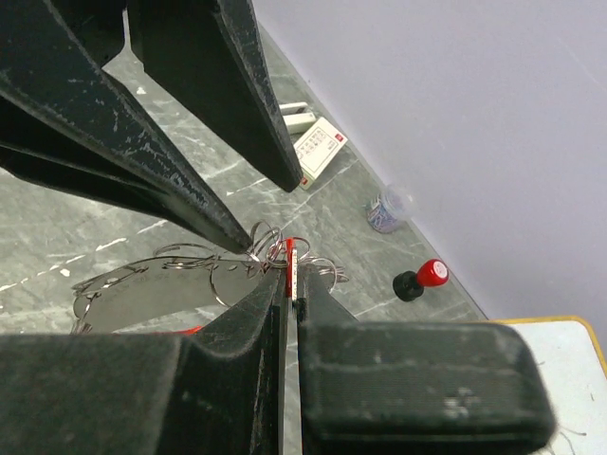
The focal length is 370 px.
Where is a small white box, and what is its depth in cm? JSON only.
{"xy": [317, 147], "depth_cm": 54.0}
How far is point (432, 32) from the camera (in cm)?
50.3
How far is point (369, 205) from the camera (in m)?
0.573
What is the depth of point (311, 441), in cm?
3.0
